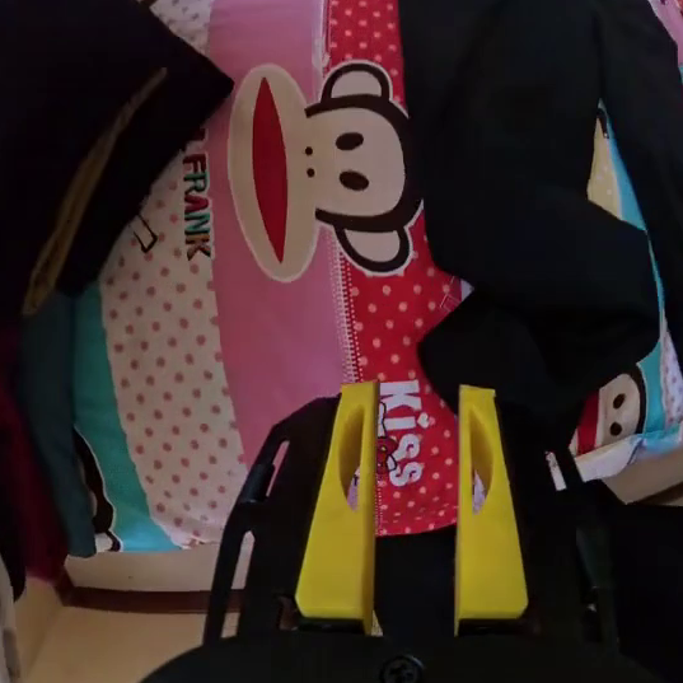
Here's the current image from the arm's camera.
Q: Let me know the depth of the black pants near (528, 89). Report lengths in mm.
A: 241 mm
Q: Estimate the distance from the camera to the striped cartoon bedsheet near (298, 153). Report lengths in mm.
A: 256 mm
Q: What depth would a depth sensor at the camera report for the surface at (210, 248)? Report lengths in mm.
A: 259 mm
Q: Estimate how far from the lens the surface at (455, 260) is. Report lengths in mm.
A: 255 mm
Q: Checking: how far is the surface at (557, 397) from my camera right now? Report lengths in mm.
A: 242 mm
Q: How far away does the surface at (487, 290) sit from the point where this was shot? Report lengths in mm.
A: 251 mm
